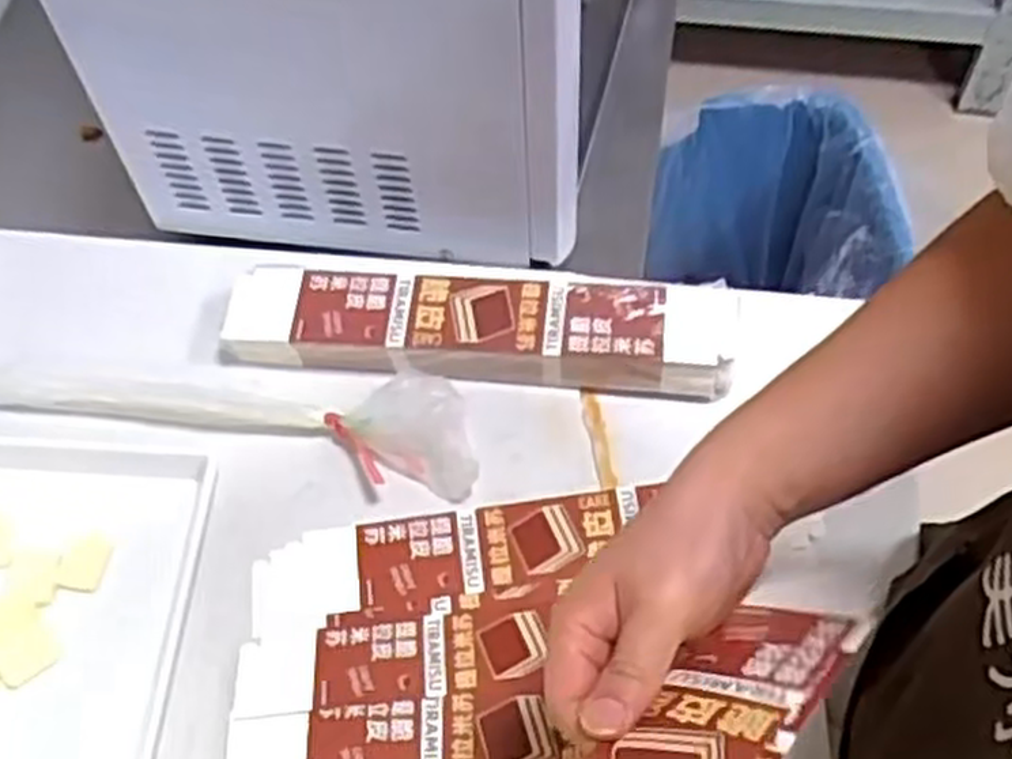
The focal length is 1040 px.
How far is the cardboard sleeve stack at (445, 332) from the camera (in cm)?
72.4
